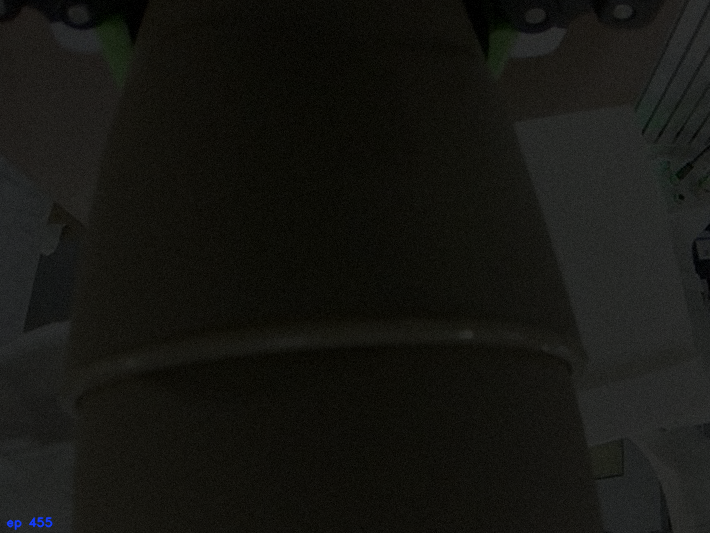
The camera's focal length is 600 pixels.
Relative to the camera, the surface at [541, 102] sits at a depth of 48.9 cm.
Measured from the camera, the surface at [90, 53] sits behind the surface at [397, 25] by 32.0 cm.
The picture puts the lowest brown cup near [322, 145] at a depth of 6.8 cm.
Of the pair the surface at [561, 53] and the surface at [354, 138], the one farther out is the surface at [561, 53].
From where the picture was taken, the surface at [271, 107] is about 7.1 cm away.
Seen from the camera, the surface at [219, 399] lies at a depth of 5.6 cm.
